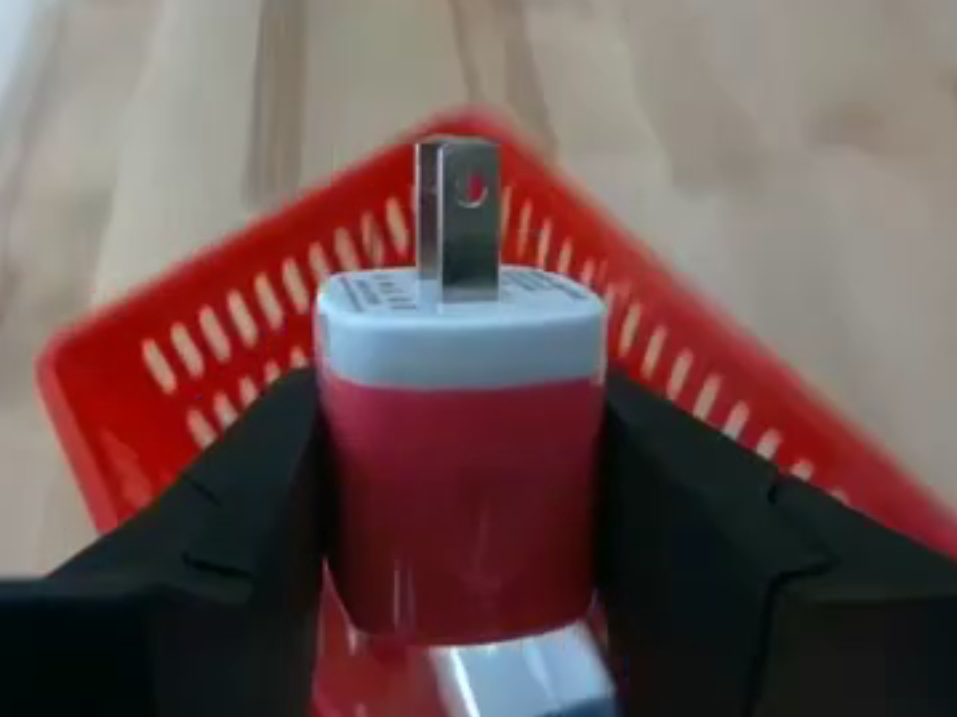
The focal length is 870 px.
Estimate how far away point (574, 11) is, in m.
0.305
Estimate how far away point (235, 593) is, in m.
0.057
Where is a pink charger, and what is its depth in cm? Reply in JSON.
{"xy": [459, 342], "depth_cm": 8.0}
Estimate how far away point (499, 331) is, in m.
0.080
